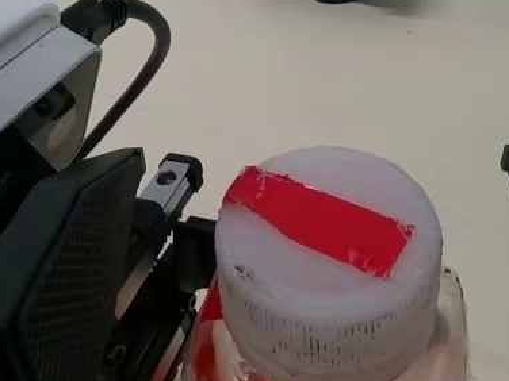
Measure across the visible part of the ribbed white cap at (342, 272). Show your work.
Physical size ≈ 3.8 cm
Edge pixels: (218, 272), (439, 272)
Apparent size = 439 − 218 = 221 px
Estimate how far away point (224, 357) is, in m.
0.102
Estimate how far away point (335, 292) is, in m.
0.084
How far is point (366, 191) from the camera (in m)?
0.098
